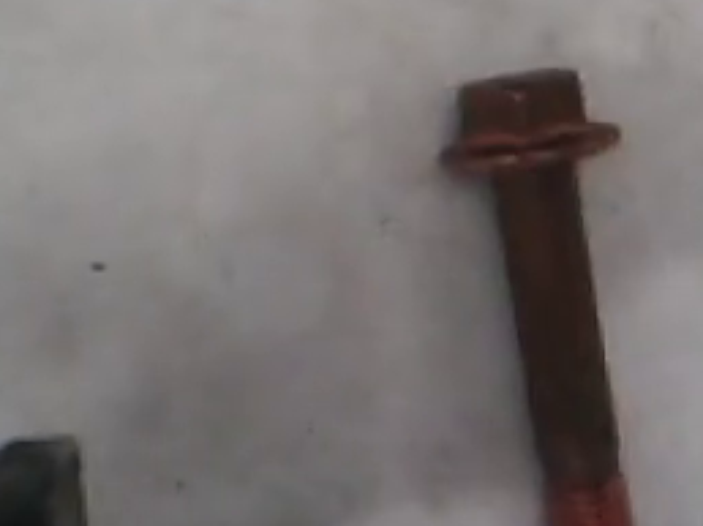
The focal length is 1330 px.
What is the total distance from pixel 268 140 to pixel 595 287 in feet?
0.150

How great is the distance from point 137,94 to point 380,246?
33mm

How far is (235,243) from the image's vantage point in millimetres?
149

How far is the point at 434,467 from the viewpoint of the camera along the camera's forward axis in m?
0.159

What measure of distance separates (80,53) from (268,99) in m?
0.021

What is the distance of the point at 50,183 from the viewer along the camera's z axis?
141mm

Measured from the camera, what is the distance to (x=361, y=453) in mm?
155

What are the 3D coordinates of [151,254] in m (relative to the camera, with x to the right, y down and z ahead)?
(-0.022, -0.001, 0.146)

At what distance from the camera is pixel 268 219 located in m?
0.150

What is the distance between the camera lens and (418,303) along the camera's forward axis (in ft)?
0.515

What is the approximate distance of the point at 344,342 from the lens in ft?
0.505

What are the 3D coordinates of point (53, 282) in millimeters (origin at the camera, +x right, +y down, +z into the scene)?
(-32, 2, 142)

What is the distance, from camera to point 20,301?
141mm

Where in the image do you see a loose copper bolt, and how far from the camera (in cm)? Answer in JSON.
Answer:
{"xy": [557, 401], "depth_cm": 15.6}
